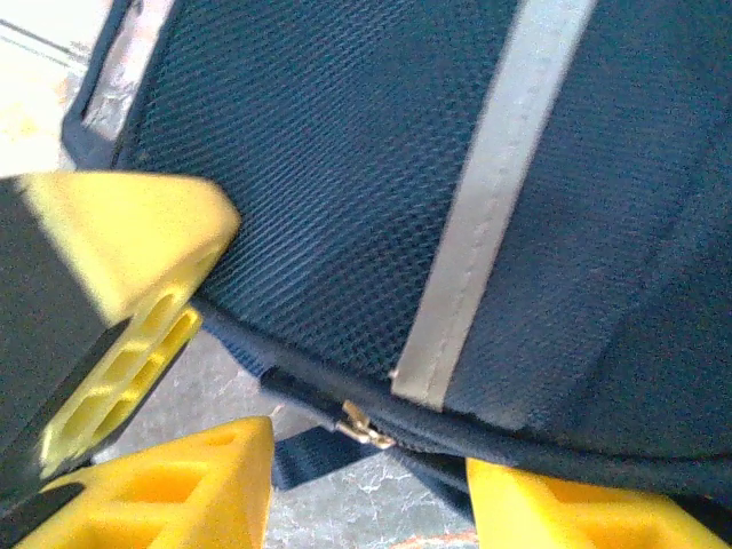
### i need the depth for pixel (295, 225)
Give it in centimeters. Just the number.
10.0

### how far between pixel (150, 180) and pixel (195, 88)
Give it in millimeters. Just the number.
33

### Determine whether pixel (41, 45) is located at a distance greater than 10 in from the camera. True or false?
True

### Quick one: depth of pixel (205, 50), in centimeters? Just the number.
11.7

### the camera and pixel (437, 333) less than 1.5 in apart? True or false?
False

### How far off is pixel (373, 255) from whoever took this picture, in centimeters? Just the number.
9.1

